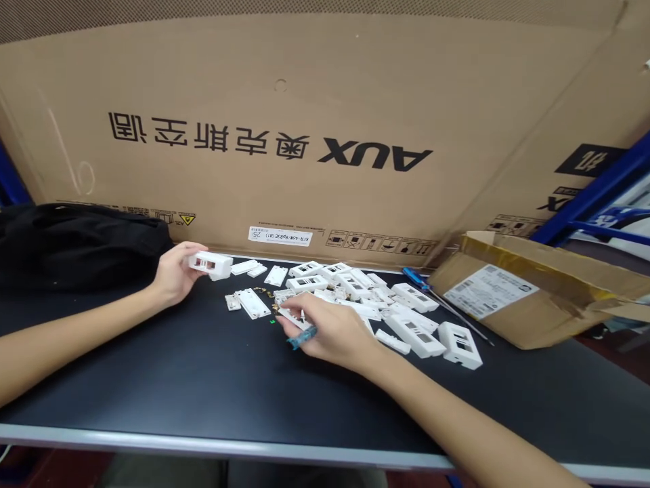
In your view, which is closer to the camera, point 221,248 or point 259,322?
point 259,322

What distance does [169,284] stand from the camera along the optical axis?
0.831 ft

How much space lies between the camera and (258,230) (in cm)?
46.7

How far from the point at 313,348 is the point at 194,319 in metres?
0.181

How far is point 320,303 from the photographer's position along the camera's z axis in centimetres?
25.3

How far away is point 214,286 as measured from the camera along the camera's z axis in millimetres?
365

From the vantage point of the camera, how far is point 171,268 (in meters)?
0.252

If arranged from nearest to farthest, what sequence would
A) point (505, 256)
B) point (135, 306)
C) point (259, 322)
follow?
point (135, 306) < point (259, 322) < point (505, 256)

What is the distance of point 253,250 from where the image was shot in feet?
1.667

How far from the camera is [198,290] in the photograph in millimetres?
341

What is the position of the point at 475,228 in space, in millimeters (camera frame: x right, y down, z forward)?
(309, -46, 581)

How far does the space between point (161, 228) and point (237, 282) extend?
7.70 inches

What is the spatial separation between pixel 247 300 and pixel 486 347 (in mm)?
408

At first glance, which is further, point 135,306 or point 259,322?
point 259,322

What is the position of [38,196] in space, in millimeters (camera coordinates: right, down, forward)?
(-596, -135, 310)

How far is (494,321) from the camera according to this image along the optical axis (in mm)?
489

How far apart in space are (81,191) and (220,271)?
400mm

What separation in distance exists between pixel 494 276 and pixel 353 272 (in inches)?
9.17

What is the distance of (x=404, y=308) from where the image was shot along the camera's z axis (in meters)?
0.463

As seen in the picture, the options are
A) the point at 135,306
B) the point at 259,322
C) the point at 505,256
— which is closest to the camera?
the point at 135,306

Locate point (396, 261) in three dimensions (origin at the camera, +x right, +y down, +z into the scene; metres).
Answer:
(0.168, 0.059, 0.615)

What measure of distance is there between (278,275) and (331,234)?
173mm
